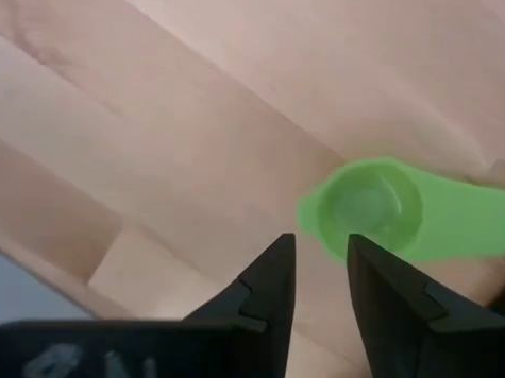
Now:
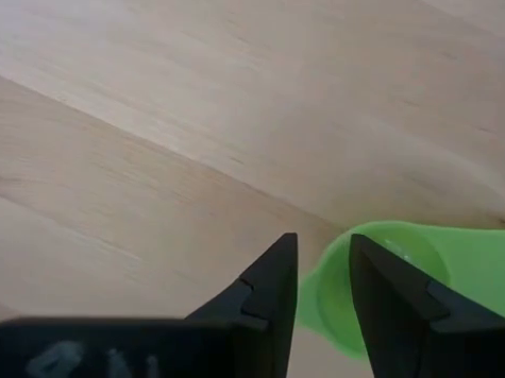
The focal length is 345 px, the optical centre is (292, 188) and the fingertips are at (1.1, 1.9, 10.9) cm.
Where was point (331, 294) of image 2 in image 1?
[328, 216]
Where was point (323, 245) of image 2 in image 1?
[327, 171]
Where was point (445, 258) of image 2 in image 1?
[424, 197]
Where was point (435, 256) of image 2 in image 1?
[415, 193]
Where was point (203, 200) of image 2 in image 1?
[236, 115]
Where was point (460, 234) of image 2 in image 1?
[438, 180]
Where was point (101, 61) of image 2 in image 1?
out of view
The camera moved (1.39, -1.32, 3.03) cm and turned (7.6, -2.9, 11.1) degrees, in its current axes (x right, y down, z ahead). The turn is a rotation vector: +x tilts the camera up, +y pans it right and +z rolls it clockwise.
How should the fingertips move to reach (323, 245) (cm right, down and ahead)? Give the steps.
Match in image 1: (327, 171)
Lens distortion: small
Without the rotation = (327, 171) rotated by (-7.6, 2.9, -11.1) degrees = (345, 208)
Disparity in y = 208 - 245 = -37 px
Pixels from centre = 208 - 188 = 20 px
Depth = (focal length * move down - pixels from centre * move ahead) / disparity = (345 * (-1.32) - 20 * 3.03) / (-37) = (-455.4 - 60.6) / (-37) = -516 / (-37) = 13.9 cm
Right of the camera = (x - centre x) * depth / focal length = (323 - 292) * 13.9 / 345 = 1.2 cm
Down from the camera = (y - centre y) * depth / focal length = (245 - 188) * 13.9 / 345 = 2.3 cm
From the fingertips = (right, down, depth) - fingertips = (1.2, 2.3, 13.9) - (1.1, 1.9, 10.9) = (0.1, 0.4, 3.0) cm
Would closing now pinch that exact spot? no
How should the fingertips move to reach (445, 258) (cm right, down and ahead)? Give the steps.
Match in image 1: (424, 197)
Lens distortion: small
Without the rotation = (424, 197) rotated by (-7.6, 2.9, -11.1) degrees = (449, 215)
Disparity in y = 215 - 258 = -43 px
Pixels from centre = 215 - 188 = 27 px
Depth = (focal length * move down - pixels from centre * move ahead) / disparity = (345 * (-1.32) - 27 * 3.03) / (-43) = (-455.4 - 81.81) / (-43) = -537.21 / (-43) = 12.5 cm
Right of the camera = (x - centre x) * depth / focal length = (445 - 292) * 12.5 / 345 = 5.5 cm
Down from the camera = (y - centre y) * depth / focal length = (258 - 188) * 12.5 / 345 = 2.5 cm
From the fingertips = (right, down, depth) - fingertips = (5.5, 2.5, 12.5) - (1.1, 1.9, 10.9) = (4.4, 0.6, 1.6) cm
Would closing now pinch that exact spot? maybe
